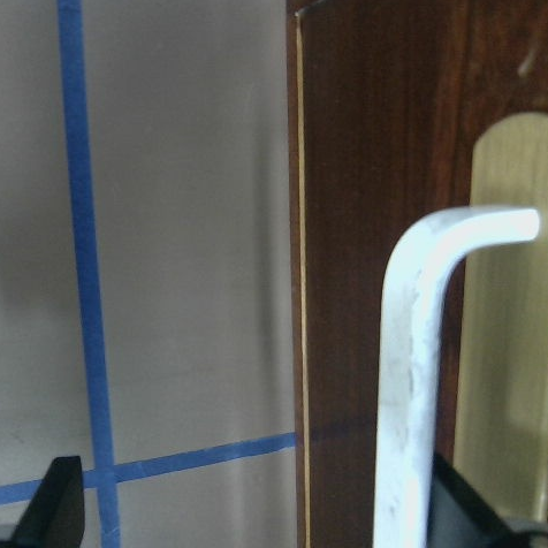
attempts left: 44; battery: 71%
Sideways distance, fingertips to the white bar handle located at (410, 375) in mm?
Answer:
right 38 mm
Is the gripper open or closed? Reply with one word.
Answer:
Open
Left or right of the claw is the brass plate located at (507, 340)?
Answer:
right
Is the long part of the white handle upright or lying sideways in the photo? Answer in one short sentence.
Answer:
The long part of the white handle is upright.
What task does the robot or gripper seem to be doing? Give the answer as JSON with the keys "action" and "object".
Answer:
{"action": "reach for or grasp", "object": "white handle"}
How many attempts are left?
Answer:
44 attempts
